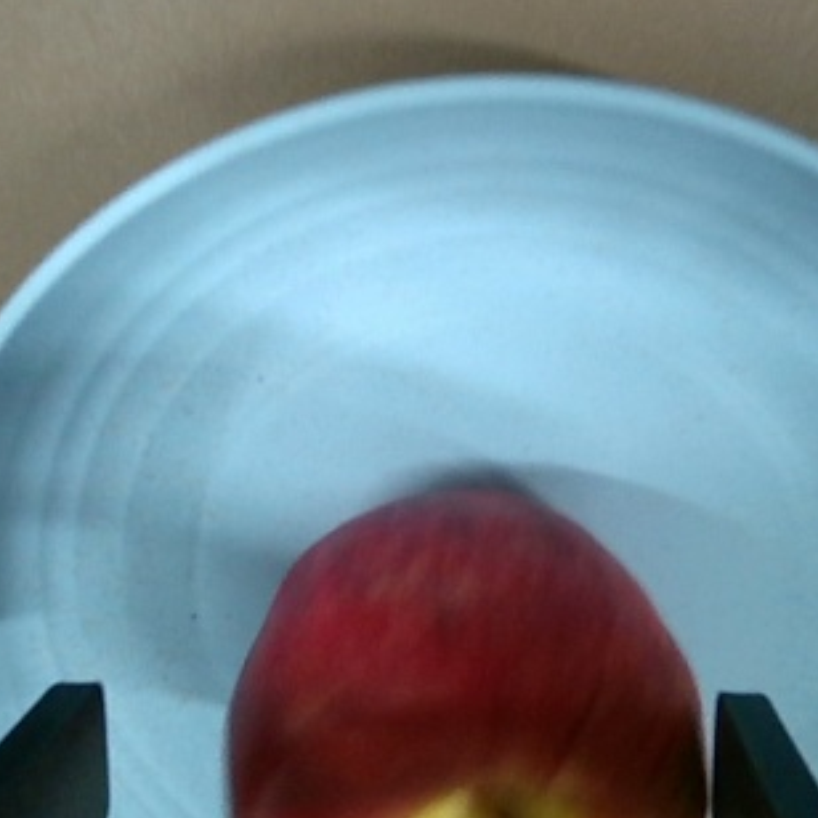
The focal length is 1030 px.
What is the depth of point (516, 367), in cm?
17.2
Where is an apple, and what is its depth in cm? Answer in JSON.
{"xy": [463, 747], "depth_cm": 13.1}
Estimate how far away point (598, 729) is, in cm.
13.5
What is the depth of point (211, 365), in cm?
17.1
